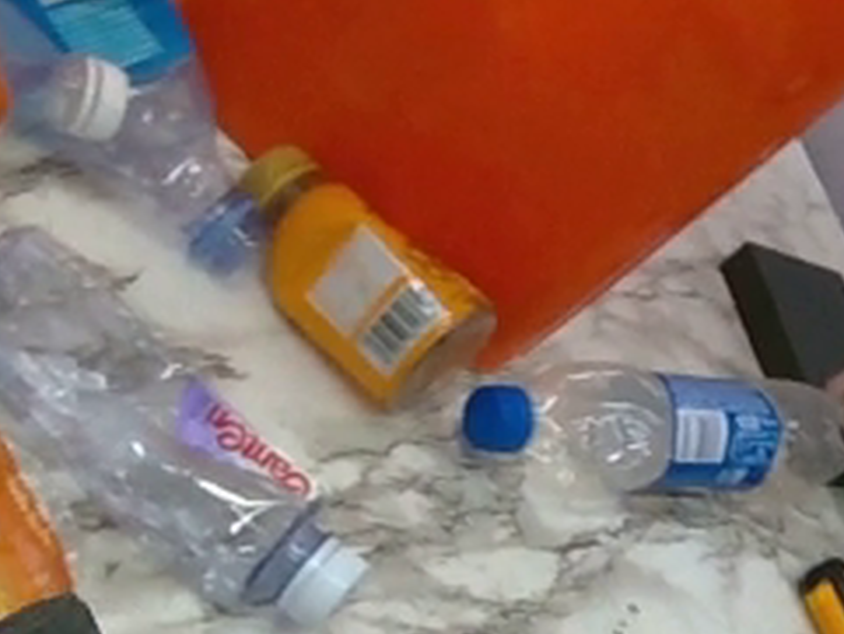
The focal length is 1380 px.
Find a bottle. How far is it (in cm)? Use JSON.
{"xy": [386, 313], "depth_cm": 55.8}
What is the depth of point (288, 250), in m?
0.572
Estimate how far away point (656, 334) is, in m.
0.775
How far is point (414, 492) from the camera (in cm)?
58.4
